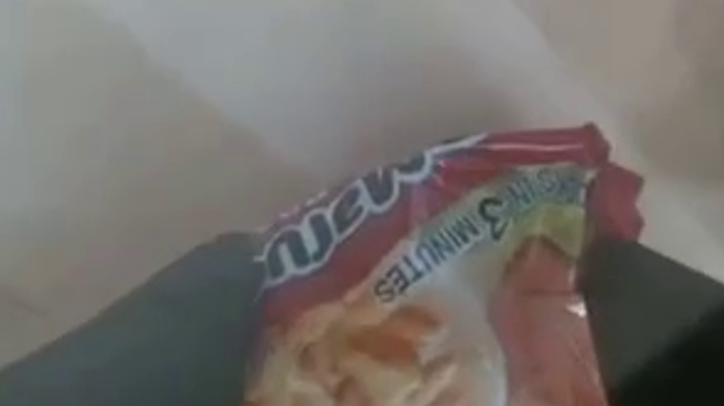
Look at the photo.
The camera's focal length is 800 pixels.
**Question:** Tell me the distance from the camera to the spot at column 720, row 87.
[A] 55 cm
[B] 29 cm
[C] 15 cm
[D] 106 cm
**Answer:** [C]

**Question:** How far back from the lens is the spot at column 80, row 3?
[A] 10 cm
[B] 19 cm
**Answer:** [A]

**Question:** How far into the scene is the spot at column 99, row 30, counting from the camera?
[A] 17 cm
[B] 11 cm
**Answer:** [B]

